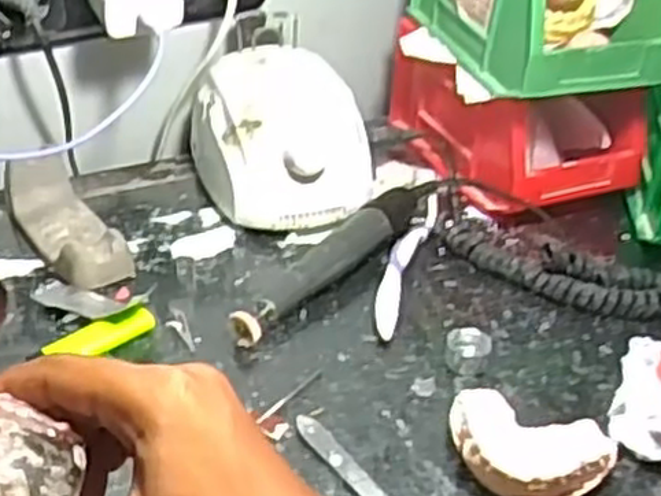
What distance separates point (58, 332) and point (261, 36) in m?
0.29

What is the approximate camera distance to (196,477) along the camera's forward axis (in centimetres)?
29.4

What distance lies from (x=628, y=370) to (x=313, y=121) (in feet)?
0.82

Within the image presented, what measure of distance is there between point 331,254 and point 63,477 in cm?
31.2

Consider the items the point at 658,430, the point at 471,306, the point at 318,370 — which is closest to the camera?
the point at 658,430

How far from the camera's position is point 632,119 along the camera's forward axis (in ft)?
2.15

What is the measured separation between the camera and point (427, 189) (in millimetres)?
653

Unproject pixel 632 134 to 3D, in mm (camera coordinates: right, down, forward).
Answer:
(195, -72, 660)

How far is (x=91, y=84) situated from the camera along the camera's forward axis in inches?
26.98

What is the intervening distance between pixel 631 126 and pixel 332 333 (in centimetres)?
25.3

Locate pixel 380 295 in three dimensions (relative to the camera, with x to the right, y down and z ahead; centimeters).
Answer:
(2.9, 2.9, 57.5)

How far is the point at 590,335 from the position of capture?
0.57 meters

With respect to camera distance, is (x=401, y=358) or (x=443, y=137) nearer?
(x=401, y=358)

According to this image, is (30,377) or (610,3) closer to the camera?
(30,377)

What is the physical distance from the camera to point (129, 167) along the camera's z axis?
69.6 cm

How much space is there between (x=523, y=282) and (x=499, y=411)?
13.0 centimetres

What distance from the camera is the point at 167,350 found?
1.765 feet

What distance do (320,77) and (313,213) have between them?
0.10m

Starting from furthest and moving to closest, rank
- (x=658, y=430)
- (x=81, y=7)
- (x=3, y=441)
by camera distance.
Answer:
(x=81, y=7) → (x=658, y=430) → (x=3, y=441)

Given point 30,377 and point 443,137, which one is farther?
point 443,137

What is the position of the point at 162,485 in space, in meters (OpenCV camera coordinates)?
(-0.054, 0.076, 0.291)

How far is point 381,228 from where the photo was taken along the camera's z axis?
611mm

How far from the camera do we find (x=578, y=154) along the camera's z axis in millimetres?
678
